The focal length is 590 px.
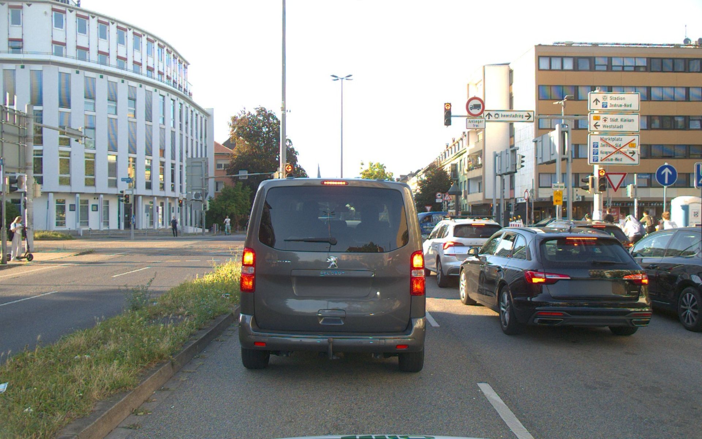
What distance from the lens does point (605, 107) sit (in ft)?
73.4

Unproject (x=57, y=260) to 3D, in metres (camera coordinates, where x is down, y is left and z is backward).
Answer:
(1.66, 11.77, -23.27)

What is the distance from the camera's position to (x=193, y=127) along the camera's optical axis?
255ft

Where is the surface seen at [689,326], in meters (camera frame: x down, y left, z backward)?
(1.57, -4.95, -8.77)

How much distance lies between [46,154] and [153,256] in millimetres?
39017

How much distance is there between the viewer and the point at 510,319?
815 cm

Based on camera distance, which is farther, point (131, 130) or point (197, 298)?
point (131, 130)

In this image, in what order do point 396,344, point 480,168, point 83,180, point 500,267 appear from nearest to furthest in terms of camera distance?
1. point 396,344
2. point 500,267
3. point 83,180
4. point 480,168

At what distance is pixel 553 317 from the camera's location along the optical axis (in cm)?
727

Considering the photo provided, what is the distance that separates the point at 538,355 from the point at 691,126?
65.9 metres

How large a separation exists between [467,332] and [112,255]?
20755 millimetres

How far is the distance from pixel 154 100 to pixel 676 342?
65712 mm

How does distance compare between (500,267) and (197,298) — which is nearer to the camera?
(500,267)

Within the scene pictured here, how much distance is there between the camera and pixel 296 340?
539cm

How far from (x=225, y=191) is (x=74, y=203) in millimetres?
22845

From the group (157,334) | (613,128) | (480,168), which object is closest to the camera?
(157,334)

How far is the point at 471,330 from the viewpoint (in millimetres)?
8331

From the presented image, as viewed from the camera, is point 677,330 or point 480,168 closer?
point 677,330

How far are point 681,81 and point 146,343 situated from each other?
66929 mm

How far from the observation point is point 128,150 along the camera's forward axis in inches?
2461

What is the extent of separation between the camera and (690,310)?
8.67 m

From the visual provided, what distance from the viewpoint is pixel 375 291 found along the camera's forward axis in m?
5.49

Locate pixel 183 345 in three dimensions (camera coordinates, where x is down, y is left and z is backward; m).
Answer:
(1.35, 1.90, -6.50)
